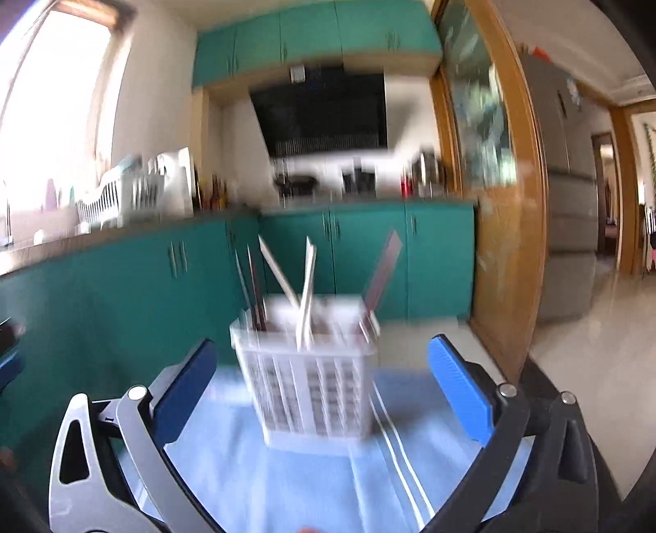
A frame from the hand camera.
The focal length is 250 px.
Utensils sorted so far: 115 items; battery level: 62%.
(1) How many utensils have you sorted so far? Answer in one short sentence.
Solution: I have sorted 115 items so far.
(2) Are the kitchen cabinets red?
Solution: No, the cabinets are green.
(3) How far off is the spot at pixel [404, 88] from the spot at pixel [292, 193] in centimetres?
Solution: 124 centimetres
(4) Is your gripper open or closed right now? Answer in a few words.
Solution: It is open.
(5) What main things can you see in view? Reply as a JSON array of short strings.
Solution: ["white basket with sticks or utensils", "blue cloth", "green cabinets", "countertop", "black range hood", "window", "wooden frame with glass", "gripper fingers"]
